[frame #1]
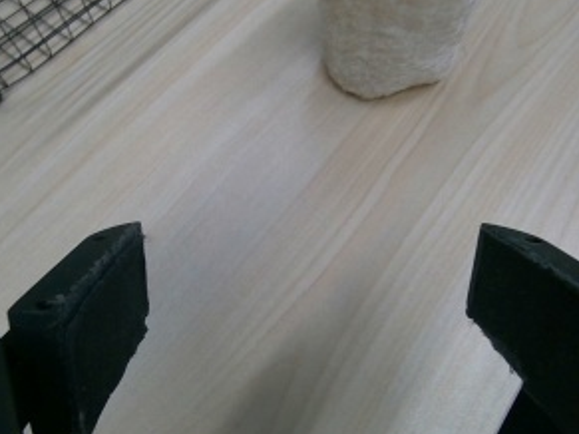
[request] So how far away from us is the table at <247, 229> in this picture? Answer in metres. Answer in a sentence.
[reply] From where the picture was taken, the table at <247, 229> is about 0.175m away.
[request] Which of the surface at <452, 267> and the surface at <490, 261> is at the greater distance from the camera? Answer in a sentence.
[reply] From the camera's viewpoint, the farther of the surface at <452, 267> and the surface at <490, 261> is the surface at <452, 267>.
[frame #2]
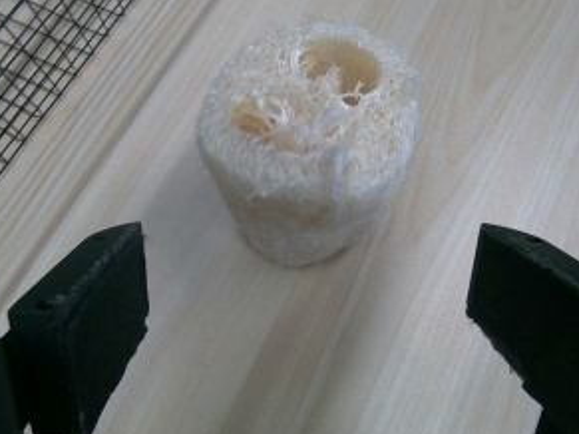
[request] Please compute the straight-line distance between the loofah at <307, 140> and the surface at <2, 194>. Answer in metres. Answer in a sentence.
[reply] From the loofah at <307, 140> to the surface at <2, 194> it is 0.155m.
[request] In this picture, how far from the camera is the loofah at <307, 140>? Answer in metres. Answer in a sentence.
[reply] The loofah at <307, 140> has a depth from the camera of 0.110m.
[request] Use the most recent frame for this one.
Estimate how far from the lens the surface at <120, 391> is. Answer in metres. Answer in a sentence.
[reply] The surface at <120, 391> has a depth from the camera of 0.166m.
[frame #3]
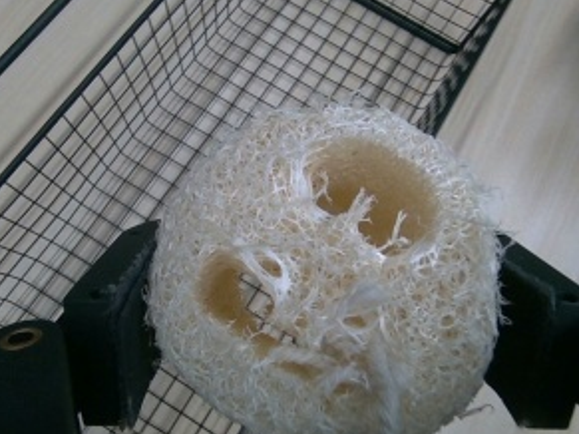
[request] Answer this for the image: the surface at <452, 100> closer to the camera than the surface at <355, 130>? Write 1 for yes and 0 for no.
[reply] 0
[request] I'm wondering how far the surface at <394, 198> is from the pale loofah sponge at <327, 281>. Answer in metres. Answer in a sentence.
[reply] The real-world distance between the pale loofah sponge at <327, 281> and the surface at <394, 198> is approximately 0.018m.
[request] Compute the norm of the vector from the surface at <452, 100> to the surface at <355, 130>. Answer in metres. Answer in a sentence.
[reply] The estimated distance from the surface at <355, 130> to the surface at <452, 100> is 0.155m.
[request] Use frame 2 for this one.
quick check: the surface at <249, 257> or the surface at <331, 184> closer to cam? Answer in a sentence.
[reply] For the surface at <249, 257> versus the surface at <331, 184>, closer to the camera is the surface at <331, 184>.
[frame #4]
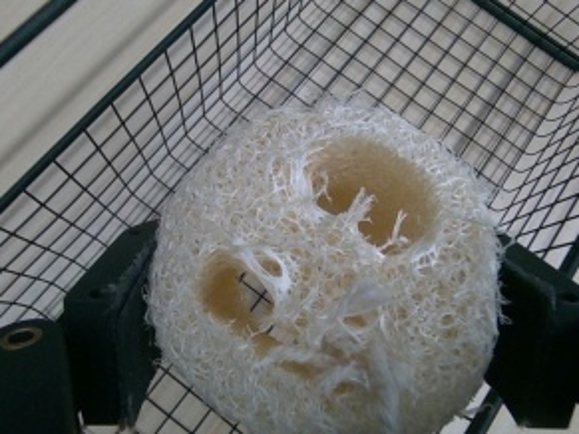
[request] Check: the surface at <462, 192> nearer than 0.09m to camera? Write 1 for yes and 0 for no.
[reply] 1
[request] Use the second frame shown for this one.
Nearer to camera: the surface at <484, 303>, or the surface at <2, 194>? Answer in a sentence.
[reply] Measured from the camera, the closer of the surface at <484, 303> and the surface at <2, 194> is the surface at <484, 303>.
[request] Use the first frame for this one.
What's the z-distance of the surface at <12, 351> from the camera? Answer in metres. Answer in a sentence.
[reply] The surface at <12, 351> lies at roughly 0.063m from the camera.
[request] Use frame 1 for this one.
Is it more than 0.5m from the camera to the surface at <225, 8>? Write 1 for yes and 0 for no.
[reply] 0
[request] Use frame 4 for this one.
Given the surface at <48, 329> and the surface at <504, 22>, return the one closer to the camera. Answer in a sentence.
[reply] Comparing how far the surface at <48, 329> and the surface at <504, 22> are from the camera, the nearer is the surface at <48, 329>.
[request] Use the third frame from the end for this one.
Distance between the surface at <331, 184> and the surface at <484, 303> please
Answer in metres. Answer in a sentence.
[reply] The direct distance between the surface at <331, 184> and the surface at <484, 303> works out to 0.043m.
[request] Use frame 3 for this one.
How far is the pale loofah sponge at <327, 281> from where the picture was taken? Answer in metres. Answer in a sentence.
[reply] The pale loofah sponge at <327, 281> lies at roughly 0.061m from the camera.
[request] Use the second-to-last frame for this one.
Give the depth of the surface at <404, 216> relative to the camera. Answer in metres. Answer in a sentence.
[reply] Along the camera's viewing axis, the surface at <404, 216> is 0.067m out.
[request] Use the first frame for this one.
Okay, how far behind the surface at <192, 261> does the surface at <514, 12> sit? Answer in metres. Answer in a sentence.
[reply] From the camera, the surface at <514, 12> is more distant than the surface at <192, 261> by 0.054m.
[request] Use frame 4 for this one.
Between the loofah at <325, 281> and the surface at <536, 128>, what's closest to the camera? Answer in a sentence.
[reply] Comparing how far the loofah at <325, 281> and the surface at <536, 128> are from the camera, the nearer is the loofah at <325, 281>.
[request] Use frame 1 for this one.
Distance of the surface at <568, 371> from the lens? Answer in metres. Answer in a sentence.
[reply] By my estimate, the surface at <568, 371> is 0.072m from the camera.
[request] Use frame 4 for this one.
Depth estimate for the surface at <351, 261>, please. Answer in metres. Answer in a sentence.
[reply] The depth of the surface at <351, 261> is 0.061m.
